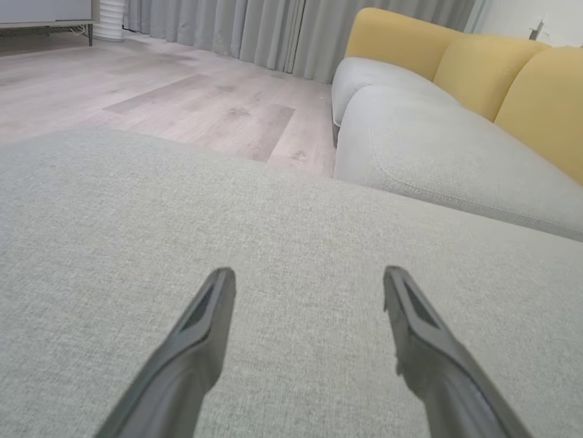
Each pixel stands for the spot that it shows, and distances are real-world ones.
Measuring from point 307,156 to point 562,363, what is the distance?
1.477 m

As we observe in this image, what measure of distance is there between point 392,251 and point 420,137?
1.911 feet

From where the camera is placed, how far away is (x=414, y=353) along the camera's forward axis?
7.9 centimetres

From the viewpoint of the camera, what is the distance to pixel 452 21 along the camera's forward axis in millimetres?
3259

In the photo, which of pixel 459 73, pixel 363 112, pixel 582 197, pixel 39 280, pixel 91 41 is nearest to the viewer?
pixel 39 280

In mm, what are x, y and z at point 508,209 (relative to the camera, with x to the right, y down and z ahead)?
(375, -17, 632)

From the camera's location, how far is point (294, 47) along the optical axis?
11.474ft

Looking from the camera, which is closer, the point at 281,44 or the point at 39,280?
the point at 39,280

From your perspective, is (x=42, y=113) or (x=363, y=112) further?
(x=42, y=113)

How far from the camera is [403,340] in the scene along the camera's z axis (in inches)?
3.38

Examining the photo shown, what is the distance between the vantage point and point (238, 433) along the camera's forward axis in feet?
0.536

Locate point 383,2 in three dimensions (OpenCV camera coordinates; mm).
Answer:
(778, -1826, 3252)

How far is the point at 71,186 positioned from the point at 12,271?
0.116 metres

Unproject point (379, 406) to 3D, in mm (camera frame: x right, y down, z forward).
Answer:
(46, 97, 186)

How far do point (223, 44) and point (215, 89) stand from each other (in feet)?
4.777

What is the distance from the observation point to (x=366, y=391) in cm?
19.2

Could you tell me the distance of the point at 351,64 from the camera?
2313mm

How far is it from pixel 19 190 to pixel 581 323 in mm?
457

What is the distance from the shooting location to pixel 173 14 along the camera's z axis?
3.520m

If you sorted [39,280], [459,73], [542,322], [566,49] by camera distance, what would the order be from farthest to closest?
[459,73], [566,49], [542,322], [39,280]

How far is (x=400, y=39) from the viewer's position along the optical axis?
260.8cm

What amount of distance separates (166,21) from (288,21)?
1.119 metres
